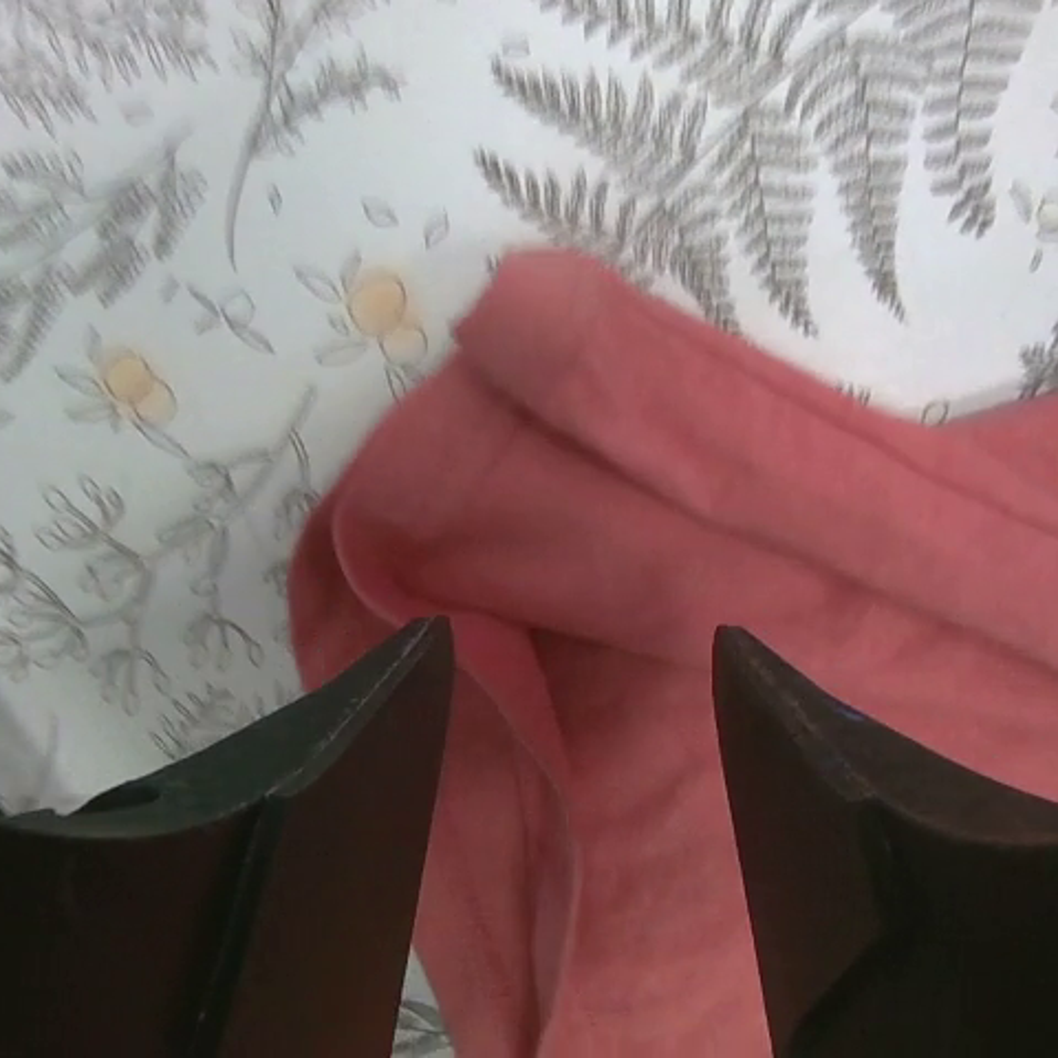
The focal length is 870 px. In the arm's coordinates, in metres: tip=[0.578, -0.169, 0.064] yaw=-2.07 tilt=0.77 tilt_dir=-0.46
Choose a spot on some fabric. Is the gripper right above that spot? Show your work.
Fabric: at (1056, 585)
Going straight down, the gripper lands at: (585, 614)
Error right in the image ~ 0.091 m
Error up in the image ~ 0.008 m
Image right, in the arm's axes = (cos(yaw), sin(yaw)) = (cos(-2.07), sin(-2.07)) = (-0.479, -0.878)
Image up, in the arm's axes = (-sin(yaw), cos(yaw)) = (0.878, -0.479)
Move = error right * image right + error up * image up = 0.091 * (-0.479, -0.878) + 0.008 * (0.878, -0.479) = (-0.037, -0.084) m
New position = tip + move = (0.578, -0.169) + (-0.037, -0.084) = (0.541, -0.253) m
Distance to move = sqrt((-0.037)**2 + (-0.084)**2) = 0.092 m
Lined up (within 0.02 m)? 0.092 >= 0.02, so no
